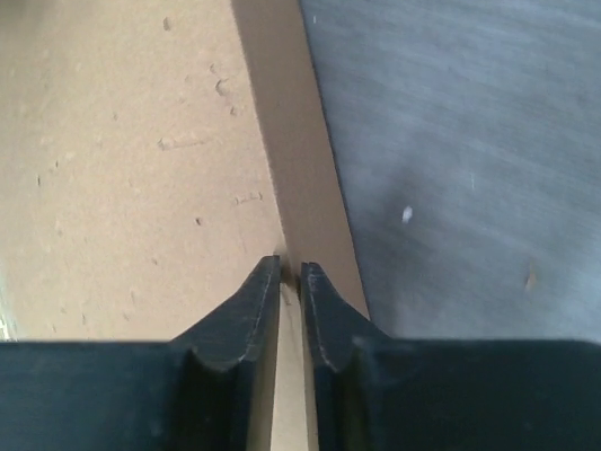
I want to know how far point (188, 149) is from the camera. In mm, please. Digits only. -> 175
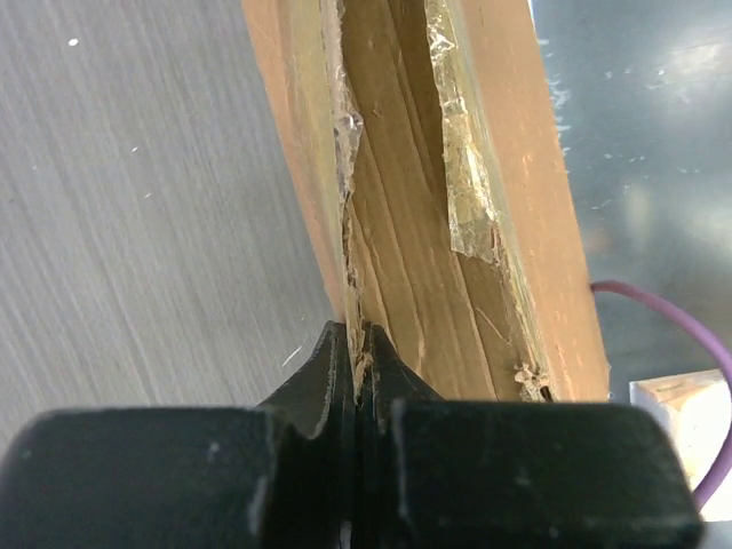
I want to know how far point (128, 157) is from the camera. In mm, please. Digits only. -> 334
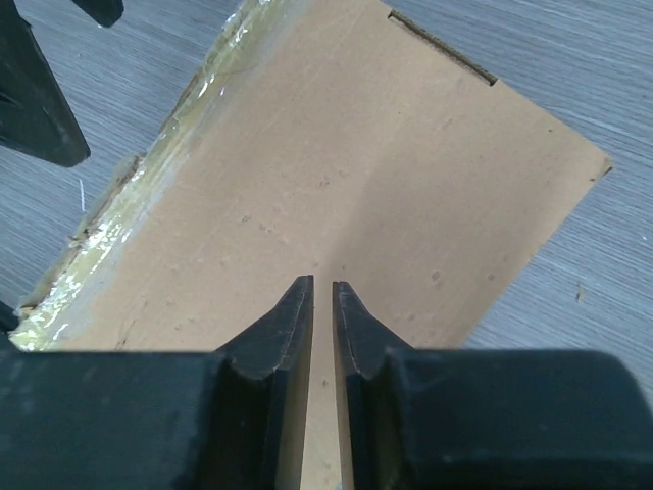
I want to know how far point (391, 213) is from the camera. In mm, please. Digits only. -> 185
